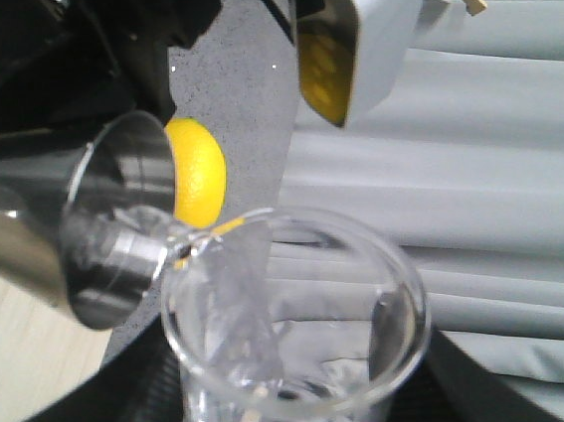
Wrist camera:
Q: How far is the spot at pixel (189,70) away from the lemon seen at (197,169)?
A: Best guess: 17.3 cm.
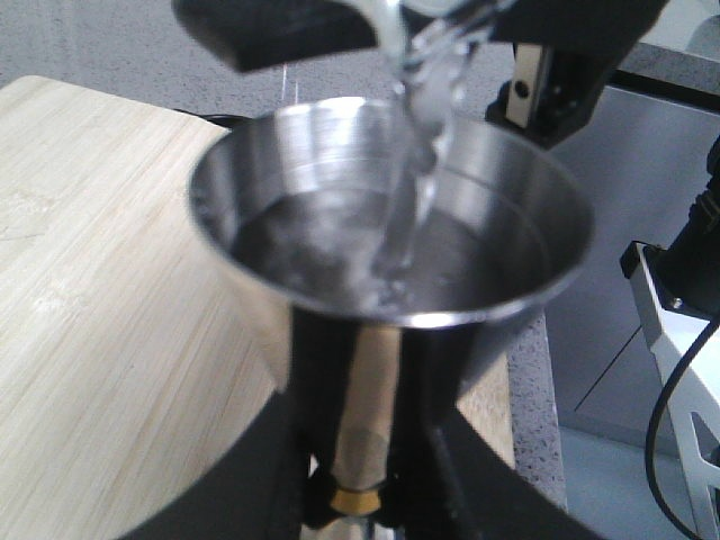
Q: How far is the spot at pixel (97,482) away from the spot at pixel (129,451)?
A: Best guess: 1.2 cm.
